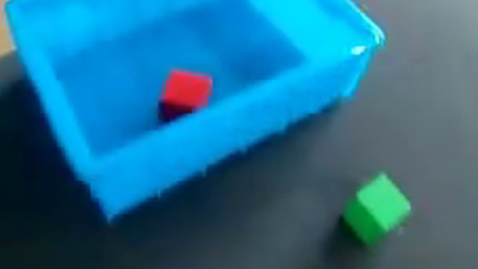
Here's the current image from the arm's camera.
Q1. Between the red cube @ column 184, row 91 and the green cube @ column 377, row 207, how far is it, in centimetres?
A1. 14.8 cm

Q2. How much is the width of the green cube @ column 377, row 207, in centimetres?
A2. 4.7 cm

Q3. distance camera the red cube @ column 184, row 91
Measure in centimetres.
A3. 29.5 cm

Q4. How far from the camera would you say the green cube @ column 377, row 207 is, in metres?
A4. 0.272 m

